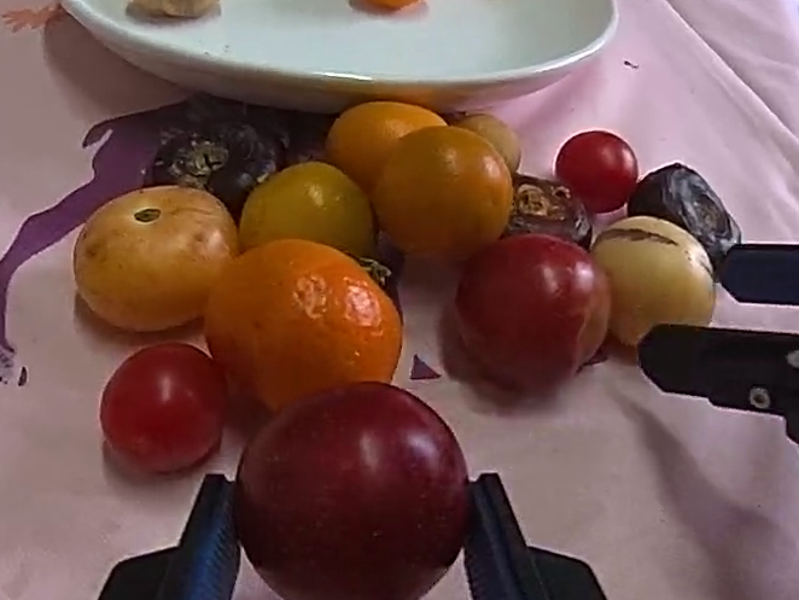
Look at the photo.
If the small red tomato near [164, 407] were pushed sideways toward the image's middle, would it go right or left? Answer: right
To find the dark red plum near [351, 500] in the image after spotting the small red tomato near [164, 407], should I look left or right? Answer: right
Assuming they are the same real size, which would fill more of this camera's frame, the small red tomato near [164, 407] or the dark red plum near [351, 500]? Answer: the dark red plum
